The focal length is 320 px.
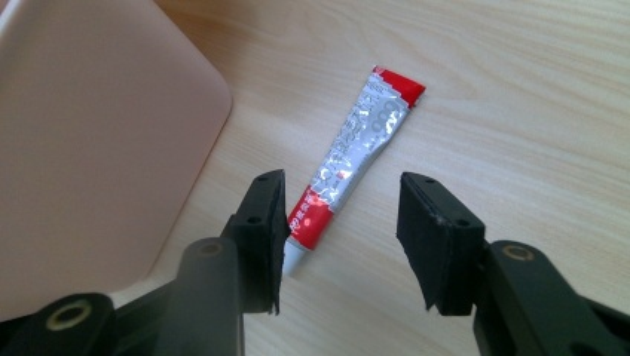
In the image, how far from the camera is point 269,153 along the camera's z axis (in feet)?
0.658

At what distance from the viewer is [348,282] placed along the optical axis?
17.9cm

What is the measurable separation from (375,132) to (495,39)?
0.091 m

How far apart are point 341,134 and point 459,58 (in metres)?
0.085

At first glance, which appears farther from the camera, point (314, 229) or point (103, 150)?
point (314, 229)

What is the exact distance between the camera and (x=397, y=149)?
0.187 metres

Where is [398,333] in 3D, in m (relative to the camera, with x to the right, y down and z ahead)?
(0.045, 0.083, 0.171)

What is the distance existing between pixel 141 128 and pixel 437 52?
16.7cm

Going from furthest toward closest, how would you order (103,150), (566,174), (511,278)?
(566,174)
(103,150)
(511,278)

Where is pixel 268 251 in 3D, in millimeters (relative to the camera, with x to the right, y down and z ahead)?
(-11, 17, 76)

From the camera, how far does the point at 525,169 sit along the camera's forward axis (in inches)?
6.80

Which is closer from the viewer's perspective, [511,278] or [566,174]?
[511,278]

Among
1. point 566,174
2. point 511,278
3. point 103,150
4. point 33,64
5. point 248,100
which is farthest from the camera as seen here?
point 248,100

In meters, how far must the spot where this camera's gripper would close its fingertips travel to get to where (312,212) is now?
0.061

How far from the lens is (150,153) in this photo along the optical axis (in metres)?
0.157

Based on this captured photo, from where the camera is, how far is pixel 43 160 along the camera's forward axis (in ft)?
0.363

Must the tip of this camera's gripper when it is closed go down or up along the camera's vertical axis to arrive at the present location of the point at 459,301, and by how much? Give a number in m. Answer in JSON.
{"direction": "down", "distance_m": 0.022}

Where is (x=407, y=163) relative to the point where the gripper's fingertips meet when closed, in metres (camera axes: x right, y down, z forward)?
(0.044, -0.014, 0.072)

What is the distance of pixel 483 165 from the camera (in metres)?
0.177

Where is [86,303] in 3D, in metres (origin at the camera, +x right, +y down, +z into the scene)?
(-0.039, 0.022, 0.055)

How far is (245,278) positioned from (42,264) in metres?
0.105

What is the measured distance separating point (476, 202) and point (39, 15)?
0.196 metres

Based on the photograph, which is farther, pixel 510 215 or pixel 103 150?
pixel 510 215

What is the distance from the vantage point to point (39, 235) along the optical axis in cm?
12.1

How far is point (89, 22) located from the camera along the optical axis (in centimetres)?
10.8

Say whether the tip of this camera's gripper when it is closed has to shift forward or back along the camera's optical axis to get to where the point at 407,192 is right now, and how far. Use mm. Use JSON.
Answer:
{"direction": "back", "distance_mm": 18}

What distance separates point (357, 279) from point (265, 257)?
11.5 cm
